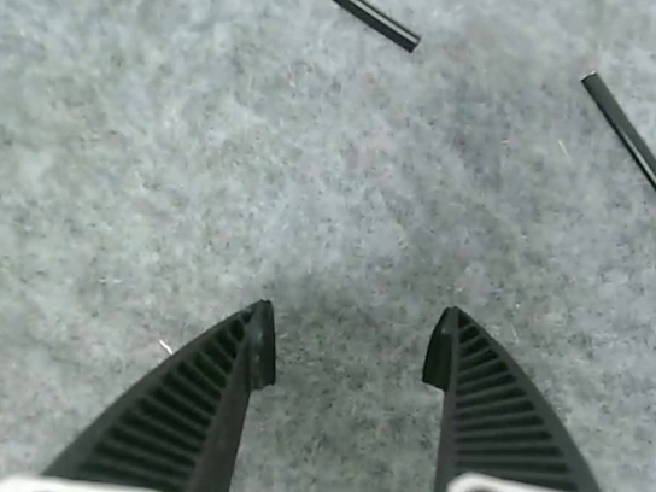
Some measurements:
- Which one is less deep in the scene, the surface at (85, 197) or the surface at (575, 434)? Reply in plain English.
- Looks like the surface at (85, 197).
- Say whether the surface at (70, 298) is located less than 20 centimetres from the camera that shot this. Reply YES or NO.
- YES.
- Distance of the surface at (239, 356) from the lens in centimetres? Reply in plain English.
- That's 10.8 centimetres.
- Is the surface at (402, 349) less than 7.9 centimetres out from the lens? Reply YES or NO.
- NO.
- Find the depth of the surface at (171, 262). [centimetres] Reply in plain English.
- Roughly 13.3 centimetres from the viewpoint.
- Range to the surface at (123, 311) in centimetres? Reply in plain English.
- I'd estimate 13.0 centimetres.
